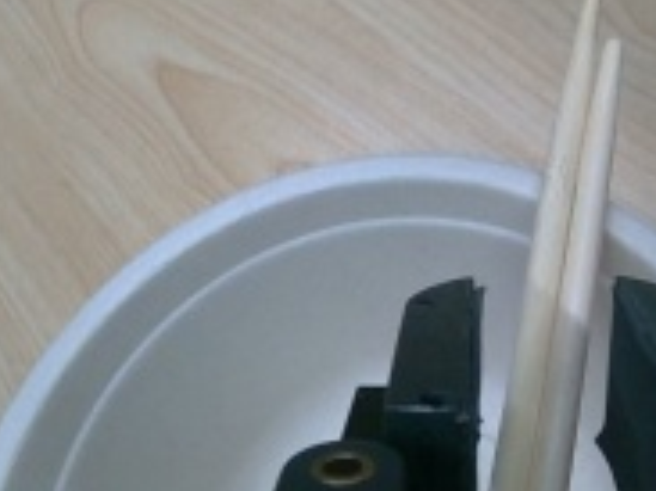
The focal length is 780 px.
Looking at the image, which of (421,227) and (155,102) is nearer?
(421,227)

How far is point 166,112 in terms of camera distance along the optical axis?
235mm

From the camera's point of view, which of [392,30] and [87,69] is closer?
[392,30]

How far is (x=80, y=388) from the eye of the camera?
14.7 centimetres

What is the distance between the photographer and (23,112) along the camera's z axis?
25.1 centimetres

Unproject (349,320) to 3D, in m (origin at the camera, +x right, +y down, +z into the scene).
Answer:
(0.005, 0.016, 0.163)

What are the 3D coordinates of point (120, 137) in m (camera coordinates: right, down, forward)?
(-0.056, -0.030, 0.235)

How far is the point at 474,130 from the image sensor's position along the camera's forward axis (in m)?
0.201

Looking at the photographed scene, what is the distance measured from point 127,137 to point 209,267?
94 mm

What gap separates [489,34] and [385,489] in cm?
17.5

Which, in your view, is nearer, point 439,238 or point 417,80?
point 439,238

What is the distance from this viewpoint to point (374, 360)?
0.168 m

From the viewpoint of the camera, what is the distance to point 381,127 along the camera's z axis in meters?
0.210

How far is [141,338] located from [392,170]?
56 millimetres

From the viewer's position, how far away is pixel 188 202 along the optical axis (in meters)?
0.216

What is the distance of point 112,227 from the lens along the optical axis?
219 mm

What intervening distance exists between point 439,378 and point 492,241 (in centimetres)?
7.1

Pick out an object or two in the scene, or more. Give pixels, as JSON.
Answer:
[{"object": "chopsticks", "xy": [571, 263]}]
